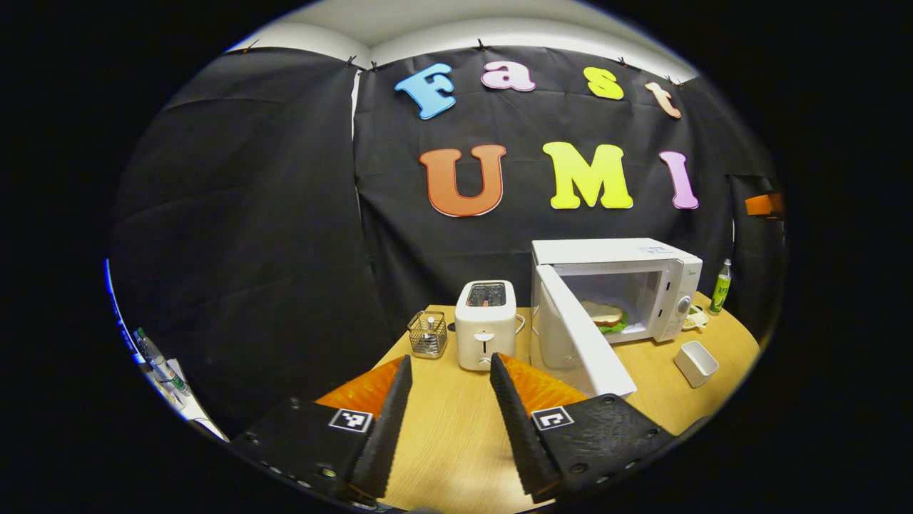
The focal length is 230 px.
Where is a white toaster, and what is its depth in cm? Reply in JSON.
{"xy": [486, 323], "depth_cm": 37.6}
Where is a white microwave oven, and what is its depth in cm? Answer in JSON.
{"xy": [620, 250], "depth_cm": 41.3}
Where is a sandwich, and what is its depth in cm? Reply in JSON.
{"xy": [605, 315], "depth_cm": 41.1}
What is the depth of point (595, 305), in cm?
46.1
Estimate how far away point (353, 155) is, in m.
0.748
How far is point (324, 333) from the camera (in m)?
0.649
